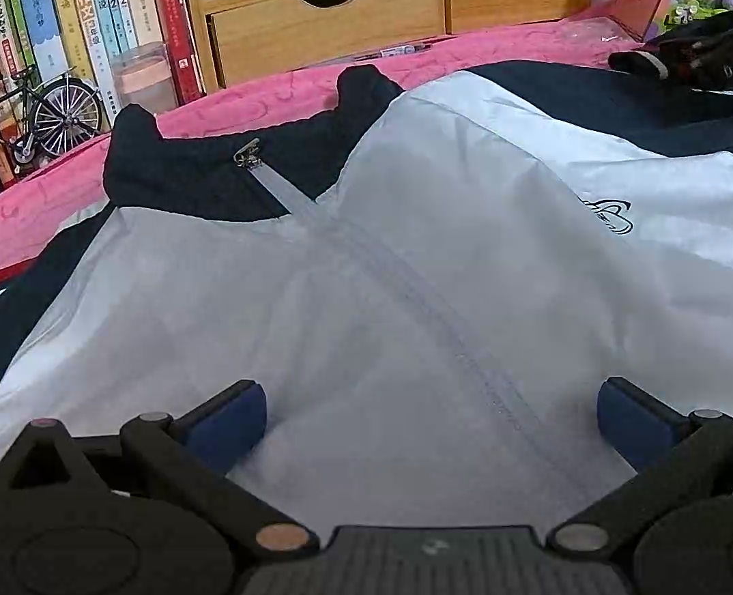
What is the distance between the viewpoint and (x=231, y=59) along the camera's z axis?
383mm

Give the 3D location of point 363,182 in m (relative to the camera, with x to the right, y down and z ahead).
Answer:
(-0.002, -0.054, 0.236)

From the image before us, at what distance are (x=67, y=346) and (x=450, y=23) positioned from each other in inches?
17.96

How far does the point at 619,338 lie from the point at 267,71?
14.35 inches

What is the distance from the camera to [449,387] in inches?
5.89

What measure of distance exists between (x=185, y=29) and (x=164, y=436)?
37.5 centimetres

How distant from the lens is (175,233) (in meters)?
0.223

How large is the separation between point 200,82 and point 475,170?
0.283 m

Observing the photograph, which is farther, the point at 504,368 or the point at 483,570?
the point at 504,368

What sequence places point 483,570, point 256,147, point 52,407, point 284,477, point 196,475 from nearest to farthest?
1. point 483,570
2. point 196,475
3. point 284,477
4. point 52,407
5. point 256,147

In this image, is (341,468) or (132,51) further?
(132,51)

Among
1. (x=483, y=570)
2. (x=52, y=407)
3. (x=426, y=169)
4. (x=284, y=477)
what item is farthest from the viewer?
(x=426, y=169)

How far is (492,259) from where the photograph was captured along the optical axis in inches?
7.35

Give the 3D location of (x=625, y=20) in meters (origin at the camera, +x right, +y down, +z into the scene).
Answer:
(0.279, -0.309, 0.454)

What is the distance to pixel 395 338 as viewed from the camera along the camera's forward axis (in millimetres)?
166

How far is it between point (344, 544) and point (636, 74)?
34.5 cm

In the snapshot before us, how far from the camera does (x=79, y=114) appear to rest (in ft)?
1.198

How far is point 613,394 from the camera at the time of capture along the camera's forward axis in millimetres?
119

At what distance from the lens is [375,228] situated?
0.211 m

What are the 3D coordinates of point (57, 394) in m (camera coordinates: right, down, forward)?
(-0.115, 0.036, 0.162)

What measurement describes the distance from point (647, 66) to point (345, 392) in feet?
0.989

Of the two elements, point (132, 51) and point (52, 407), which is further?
point (132, 51)

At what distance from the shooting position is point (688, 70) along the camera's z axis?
10.33 inches
